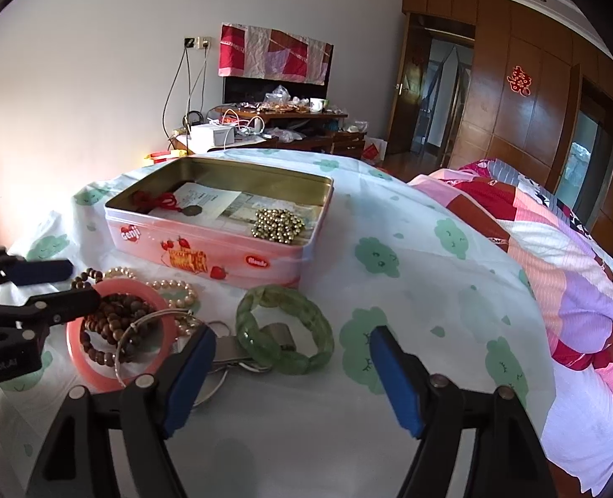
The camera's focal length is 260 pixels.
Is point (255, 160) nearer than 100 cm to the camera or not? Yes
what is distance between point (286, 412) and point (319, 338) About 5.2 cm
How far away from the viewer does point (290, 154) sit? About 44.4 cm
